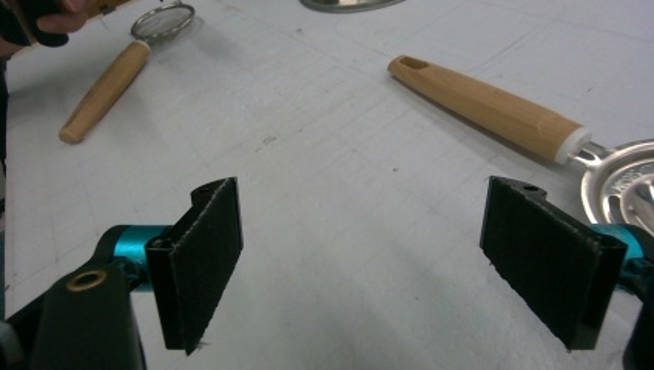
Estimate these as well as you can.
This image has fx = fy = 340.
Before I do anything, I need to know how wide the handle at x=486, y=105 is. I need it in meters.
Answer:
0.020
